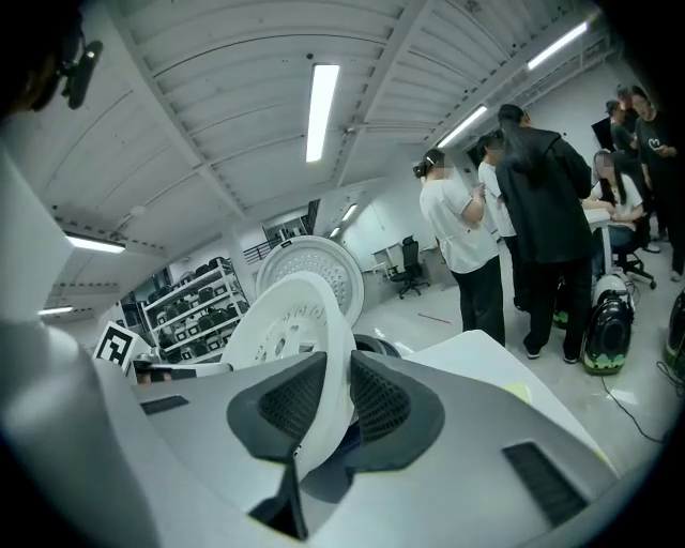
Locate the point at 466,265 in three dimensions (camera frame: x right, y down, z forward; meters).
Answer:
(0.793, -0.030, 0.857)

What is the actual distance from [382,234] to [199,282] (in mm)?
4308

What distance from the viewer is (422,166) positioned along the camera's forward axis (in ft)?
3.07

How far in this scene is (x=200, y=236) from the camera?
8.297ft

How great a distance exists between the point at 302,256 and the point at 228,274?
2652 mm

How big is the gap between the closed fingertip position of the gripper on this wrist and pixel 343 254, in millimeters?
274

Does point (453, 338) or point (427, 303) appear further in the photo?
point (427, 303)

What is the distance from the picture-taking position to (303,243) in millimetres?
375

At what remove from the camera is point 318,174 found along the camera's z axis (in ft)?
9.26

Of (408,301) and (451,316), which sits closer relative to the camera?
(451,316)

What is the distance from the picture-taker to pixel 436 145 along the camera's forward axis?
2.43 metres

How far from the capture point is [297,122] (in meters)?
1.47

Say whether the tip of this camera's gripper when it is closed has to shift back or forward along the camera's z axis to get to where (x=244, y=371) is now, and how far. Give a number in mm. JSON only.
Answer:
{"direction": "back", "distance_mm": 38}

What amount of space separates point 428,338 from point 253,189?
3.34 m

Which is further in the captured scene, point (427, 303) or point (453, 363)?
point (427, 303)

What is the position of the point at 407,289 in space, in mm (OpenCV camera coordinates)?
(1346, 370, 3036)

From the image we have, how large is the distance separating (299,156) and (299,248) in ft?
8.08

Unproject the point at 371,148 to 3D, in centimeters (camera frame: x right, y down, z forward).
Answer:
(59.5, -222.0, 248.4)

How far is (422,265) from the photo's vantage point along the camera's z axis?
298.4 centimetres

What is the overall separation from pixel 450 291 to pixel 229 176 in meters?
3.72

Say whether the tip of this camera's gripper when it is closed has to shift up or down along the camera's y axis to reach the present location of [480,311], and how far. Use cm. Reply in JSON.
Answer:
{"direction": "down", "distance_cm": 22.3}

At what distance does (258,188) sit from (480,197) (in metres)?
2.97

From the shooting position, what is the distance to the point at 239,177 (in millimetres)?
1938

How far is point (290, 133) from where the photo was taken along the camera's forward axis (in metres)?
1.59

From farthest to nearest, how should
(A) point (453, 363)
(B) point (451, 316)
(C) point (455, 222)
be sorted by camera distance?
(B) point (451, 316), (C) point (455, 222), (A) point (453, 363)

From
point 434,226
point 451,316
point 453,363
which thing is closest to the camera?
point 453,363

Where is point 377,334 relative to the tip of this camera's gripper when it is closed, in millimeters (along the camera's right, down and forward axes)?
(559, 869, 2106)
